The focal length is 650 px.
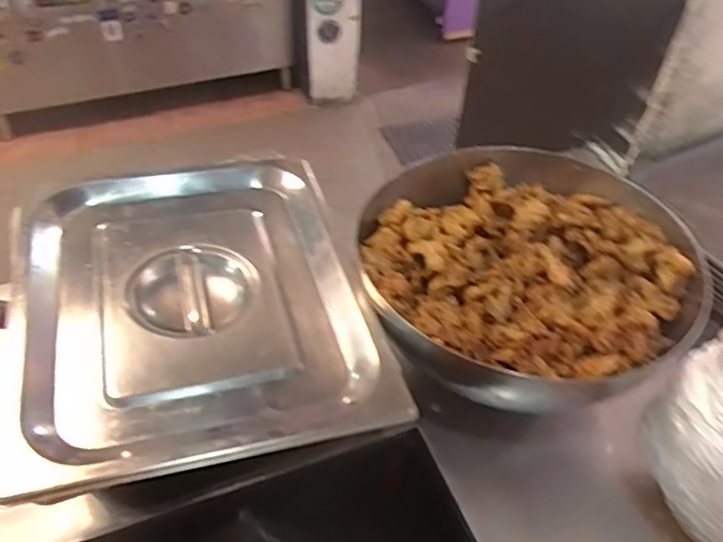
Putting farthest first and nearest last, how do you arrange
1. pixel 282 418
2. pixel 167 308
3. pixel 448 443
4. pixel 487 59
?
1. pixel 487 59
2. pixel 448 443
3. pixel 167 308
4. pixel 282 418

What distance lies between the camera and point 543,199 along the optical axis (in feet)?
2.025

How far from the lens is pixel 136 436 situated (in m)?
0.421

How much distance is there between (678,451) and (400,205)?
29.8cm

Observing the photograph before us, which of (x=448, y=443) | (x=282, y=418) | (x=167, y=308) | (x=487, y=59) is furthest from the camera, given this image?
(x=487, y=59)

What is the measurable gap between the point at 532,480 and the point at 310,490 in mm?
444

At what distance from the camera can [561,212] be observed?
603mm

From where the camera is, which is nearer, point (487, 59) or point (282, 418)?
point (282, 418)

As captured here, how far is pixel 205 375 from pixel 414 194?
27.1 centimetres

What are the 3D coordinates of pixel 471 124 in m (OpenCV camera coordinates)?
(0.187, -0.249, 1.106)

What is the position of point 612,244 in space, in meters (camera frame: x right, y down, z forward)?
(0.223, -0.023, 0.581)

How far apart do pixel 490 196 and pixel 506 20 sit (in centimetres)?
51.3

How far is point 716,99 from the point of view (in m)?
0.766

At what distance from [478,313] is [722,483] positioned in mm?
211

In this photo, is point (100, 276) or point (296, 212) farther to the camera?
point (296, 212)

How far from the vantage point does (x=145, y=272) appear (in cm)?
53.0

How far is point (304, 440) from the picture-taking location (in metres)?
0.420

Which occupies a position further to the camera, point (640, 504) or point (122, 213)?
point (122, 213)

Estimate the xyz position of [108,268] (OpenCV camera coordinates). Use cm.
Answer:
(-21.1, -0.2, 53.5)

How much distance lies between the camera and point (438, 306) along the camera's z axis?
533 mm

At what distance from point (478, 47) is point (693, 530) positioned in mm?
827

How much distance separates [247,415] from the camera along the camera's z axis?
0.435 m

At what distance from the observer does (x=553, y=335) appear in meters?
0.509
